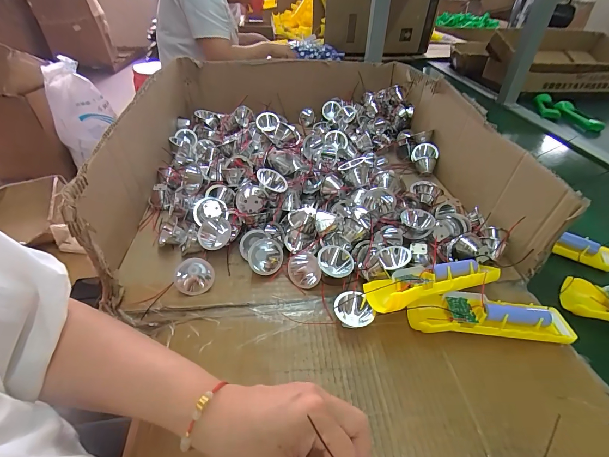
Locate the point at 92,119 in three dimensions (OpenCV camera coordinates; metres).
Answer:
(-0.831, -0.428, 1.231)

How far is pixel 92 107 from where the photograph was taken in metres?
1.196

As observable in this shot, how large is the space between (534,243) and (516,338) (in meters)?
0.111

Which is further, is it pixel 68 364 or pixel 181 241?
pixel 181 241

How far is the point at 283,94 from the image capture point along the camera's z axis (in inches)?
26.66

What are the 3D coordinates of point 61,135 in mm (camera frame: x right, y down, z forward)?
(-951, -363, 1229)

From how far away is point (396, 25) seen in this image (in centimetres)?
103.4

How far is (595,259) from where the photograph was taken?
0.396 meters

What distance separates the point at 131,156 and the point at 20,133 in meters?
1.095

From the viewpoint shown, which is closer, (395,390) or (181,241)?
(395,390)

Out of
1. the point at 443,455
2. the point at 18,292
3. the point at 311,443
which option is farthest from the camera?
the point at 443,455

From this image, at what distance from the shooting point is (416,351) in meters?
0.325

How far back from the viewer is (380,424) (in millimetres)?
275

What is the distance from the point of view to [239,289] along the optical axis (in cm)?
37.2

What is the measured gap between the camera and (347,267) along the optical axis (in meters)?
0.365

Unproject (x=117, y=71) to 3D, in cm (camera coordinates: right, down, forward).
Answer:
(-123.7, -104.2, 208.3)

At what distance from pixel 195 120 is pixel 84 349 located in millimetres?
504

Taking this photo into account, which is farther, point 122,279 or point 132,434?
point 122,279

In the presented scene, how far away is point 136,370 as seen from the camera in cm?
22.4

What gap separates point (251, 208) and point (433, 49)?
1.168 m

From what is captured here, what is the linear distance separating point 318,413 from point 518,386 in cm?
21.0

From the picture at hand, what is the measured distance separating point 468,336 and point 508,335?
0.036 meters

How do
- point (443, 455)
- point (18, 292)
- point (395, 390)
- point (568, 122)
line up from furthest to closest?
point (568, 122)
point (395, 390)
point (443, 455)
point (18, 292)
